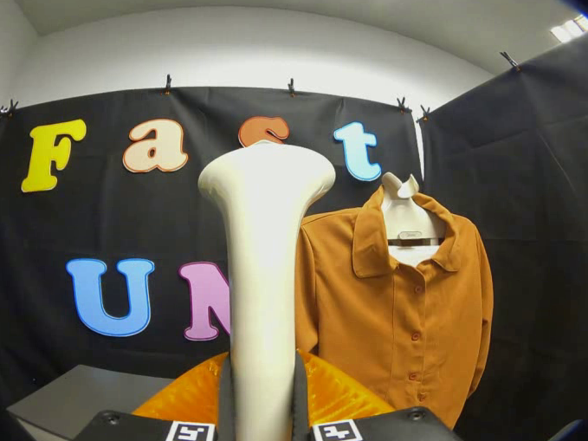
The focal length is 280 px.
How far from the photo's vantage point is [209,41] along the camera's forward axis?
113.8 centimetres

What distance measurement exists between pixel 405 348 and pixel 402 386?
8.8 centimetres

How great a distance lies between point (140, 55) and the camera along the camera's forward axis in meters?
1.01

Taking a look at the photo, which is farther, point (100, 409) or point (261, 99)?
point (261, 99)

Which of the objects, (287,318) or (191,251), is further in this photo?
(191,251)

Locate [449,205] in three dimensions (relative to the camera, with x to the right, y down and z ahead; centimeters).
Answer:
(69.6, -8.0, 113.5)

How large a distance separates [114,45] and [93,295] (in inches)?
55.22

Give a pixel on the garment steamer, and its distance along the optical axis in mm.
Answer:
(263, 288), 124 mm

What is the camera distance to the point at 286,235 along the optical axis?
141mm

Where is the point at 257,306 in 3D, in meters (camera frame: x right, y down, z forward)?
(-0.016, 0.044, 0.121)

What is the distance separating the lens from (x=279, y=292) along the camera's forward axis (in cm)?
12.6

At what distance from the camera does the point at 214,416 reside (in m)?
0.07

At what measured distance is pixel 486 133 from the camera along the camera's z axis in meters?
0.88

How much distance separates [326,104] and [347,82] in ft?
0.89

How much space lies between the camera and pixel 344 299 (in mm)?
423

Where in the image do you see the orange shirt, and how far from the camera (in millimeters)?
(397,322), 423 millimeters

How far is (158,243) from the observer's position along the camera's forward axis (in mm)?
874

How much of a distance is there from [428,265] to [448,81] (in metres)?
1.96

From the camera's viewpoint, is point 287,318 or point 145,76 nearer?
point 287,318
